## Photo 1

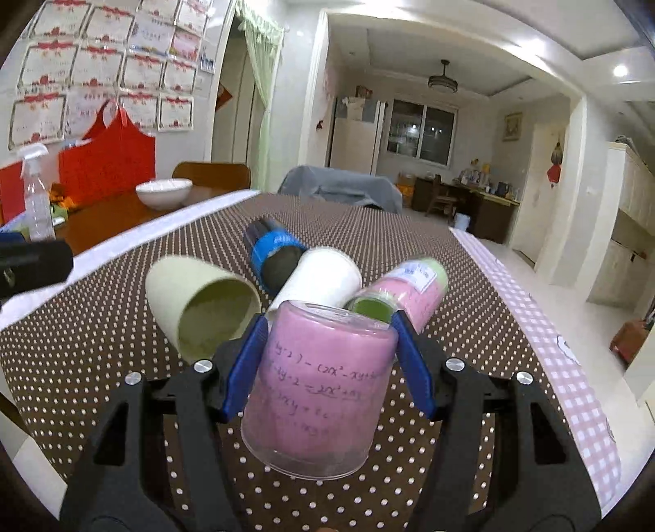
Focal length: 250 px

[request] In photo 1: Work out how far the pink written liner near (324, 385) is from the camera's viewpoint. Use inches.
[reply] I'd estimate 3.1 inches.
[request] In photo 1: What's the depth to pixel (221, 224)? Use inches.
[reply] The camera is 18.8 inches from pixel (221, 224).
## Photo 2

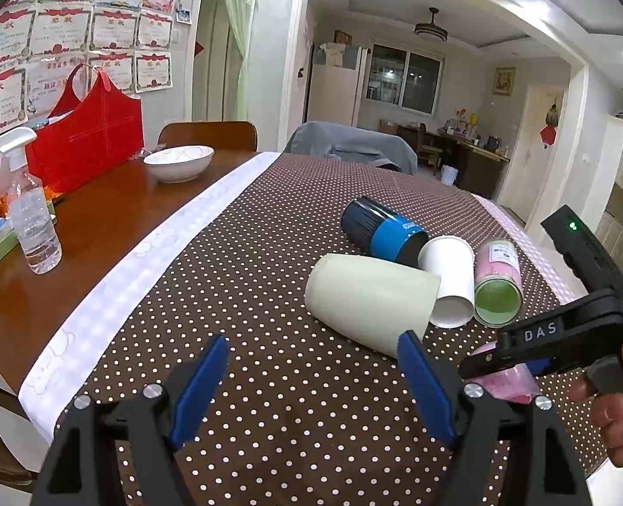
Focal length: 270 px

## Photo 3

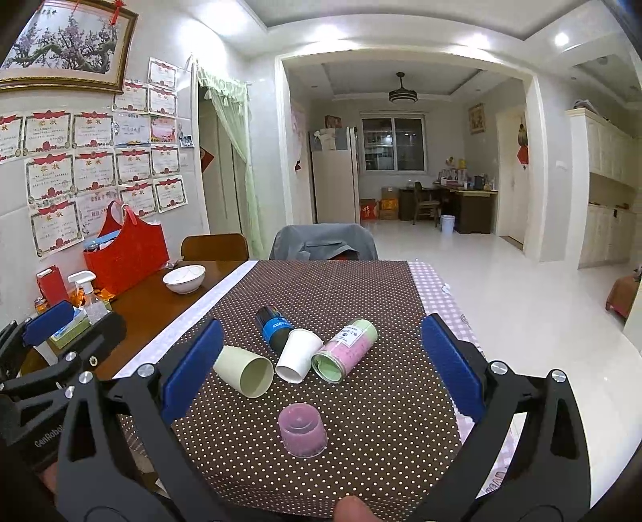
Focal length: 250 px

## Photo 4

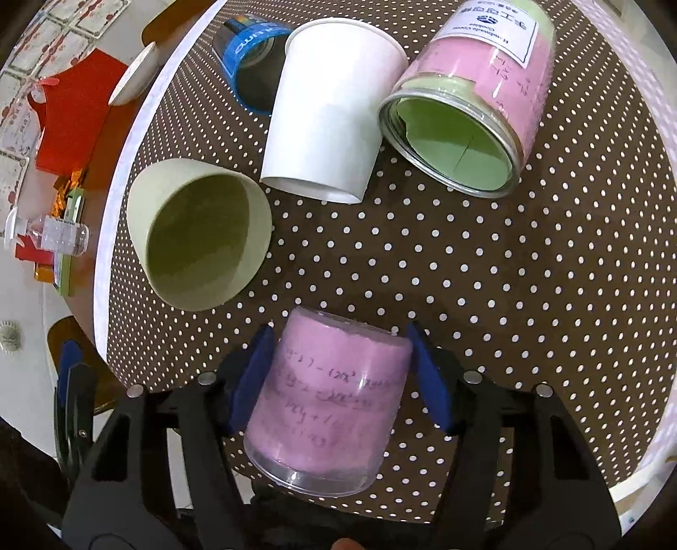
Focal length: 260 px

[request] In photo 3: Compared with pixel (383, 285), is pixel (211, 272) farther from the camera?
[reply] yep
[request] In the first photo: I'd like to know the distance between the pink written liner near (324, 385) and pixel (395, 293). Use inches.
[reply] 5.4 inches or so.
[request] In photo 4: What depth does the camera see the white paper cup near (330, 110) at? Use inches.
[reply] The depth is 3.7 inches.
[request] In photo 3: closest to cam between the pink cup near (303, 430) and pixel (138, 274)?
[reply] The pink cup near (303, 430) is in front.
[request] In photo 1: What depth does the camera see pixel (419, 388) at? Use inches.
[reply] Estimated at 2.9 inches.
